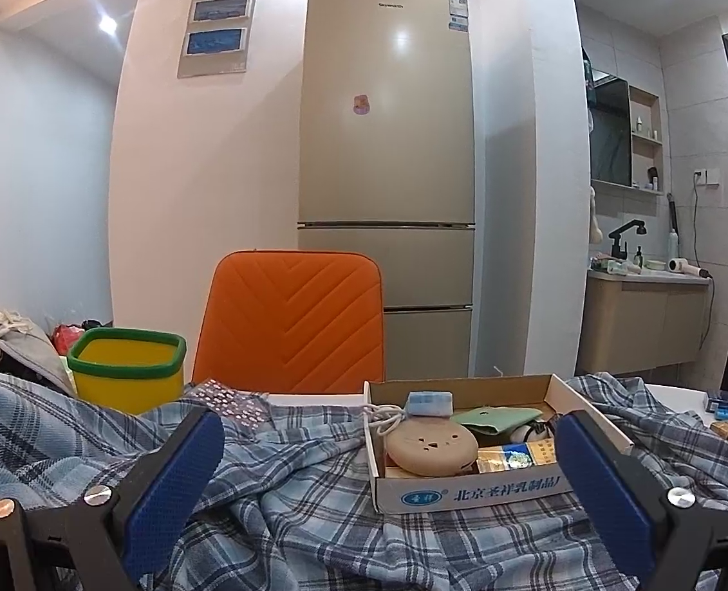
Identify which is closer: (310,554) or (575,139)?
(310,554)

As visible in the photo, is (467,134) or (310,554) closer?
(310,554)

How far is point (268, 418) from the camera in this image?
43.2 centimetres

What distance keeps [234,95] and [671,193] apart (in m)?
2.32

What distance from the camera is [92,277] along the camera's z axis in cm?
277.9

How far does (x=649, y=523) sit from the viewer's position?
51mm

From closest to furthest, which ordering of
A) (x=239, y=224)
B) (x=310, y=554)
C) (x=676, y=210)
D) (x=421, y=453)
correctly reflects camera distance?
1. (x=310, y=554)
2. (x=421, y=453)
3. (x=239, y=224)
4. (x=676, y=210)

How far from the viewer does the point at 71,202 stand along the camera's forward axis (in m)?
2.48

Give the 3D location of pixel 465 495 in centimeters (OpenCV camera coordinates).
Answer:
(7.9, 15.9, 27.7)

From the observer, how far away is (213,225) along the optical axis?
5.063 ft

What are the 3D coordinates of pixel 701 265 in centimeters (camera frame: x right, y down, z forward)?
(175.3, -16.2, 150.5)

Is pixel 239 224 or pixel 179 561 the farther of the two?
pixel 239 224

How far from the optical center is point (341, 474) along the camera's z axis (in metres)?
0.34

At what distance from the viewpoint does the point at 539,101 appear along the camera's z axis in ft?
3.79

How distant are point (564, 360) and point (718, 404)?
38.88 inches

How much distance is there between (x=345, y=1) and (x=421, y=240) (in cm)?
79.8

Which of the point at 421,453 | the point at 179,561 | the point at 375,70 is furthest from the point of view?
the point at 375,70

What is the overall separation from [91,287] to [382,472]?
3380mm

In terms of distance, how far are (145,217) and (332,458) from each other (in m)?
1.54

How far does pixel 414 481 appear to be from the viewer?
0.27 m

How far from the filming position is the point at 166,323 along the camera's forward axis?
1.60 meters

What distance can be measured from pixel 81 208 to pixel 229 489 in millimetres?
3352

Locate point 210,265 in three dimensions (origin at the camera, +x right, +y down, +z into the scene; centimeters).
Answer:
(-64.6, -12.4, 157.2)
